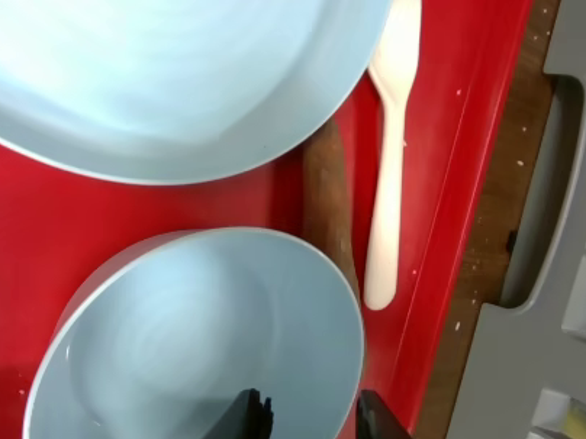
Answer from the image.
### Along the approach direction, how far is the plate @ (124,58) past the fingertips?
9.7 cm

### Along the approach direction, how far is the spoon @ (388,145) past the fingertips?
15.0 cm

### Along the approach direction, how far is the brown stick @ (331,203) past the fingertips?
11.8 cm

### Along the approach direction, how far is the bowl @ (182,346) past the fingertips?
8.6 cm

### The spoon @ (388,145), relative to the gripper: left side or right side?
Right

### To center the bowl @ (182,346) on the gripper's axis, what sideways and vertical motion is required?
Left 5.4 cm; down 5.1 cm

